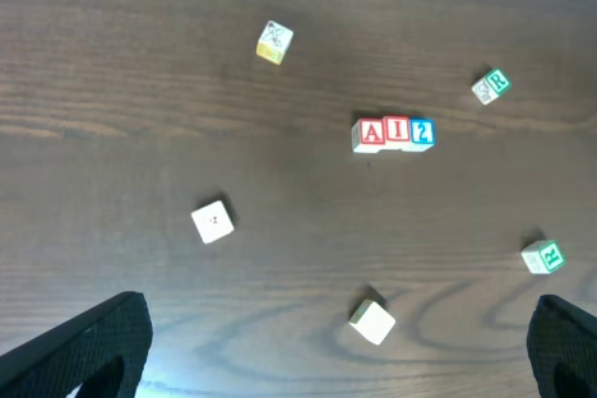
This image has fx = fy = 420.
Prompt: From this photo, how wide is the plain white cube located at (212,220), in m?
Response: About 0.030 meters across.

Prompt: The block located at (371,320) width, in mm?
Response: Looks like 37 millimeters.

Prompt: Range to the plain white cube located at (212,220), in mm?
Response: Maybe 394 millimeters.

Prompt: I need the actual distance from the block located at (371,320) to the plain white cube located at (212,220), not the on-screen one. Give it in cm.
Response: ~18.5 centimeters

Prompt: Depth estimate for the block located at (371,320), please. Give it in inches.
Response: That's 16.2 inches.

